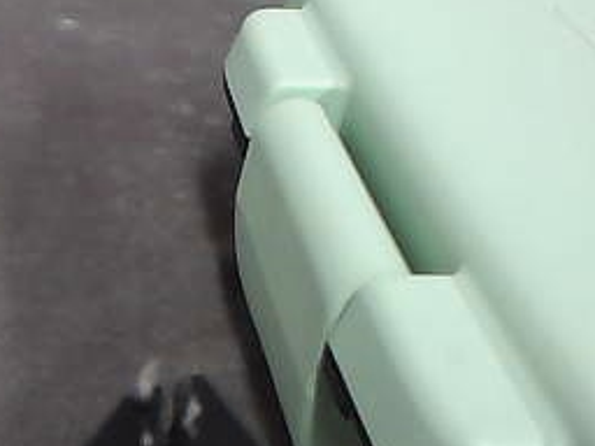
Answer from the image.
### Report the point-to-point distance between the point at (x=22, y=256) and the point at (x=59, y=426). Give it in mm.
71 millimeters

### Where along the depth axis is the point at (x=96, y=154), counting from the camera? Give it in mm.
380 millimeters

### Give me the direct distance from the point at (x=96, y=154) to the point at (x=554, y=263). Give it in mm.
207 millimeters

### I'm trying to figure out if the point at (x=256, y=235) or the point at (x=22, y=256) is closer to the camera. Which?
the point at (x=256, y=235)

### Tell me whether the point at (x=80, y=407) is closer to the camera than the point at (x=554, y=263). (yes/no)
no

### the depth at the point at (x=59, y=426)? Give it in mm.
274 millimeters

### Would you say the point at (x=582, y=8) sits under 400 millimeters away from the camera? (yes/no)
yes

